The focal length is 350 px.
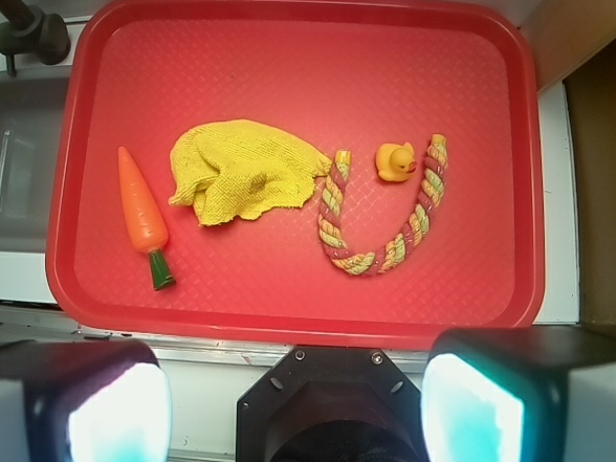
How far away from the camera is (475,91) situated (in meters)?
0.301

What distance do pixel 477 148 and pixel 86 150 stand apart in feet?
1.095

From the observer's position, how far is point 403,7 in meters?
0.294

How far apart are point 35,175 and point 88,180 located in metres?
0.059

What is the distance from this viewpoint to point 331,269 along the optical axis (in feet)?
0.897

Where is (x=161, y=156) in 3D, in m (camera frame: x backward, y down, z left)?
(-0.282, -0.063, 0.122)

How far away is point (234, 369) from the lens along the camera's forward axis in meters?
0.269

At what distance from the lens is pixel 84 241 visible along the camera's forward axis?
272mm

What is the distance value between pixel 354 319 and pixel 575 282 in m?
0.196

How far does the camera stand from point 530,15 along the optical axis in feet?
0.966

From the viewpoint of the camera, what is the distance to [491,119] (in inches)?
11.74

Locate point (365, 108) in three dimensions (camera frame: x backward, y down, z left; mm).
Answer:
(-294, -103, -48)

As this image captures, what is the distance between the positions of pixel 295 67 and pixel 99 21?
18.4 cm

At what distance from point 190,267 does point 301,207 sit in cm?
10.1

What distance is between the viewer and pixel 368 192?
28.4 cm

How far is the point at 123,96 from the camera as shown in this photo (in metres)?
0.288

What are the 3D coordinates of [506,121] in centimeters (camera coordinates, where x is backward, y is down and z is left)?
(-29.9, -9.4, -17.1)

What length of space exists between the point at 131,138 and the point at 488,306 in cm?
32.6
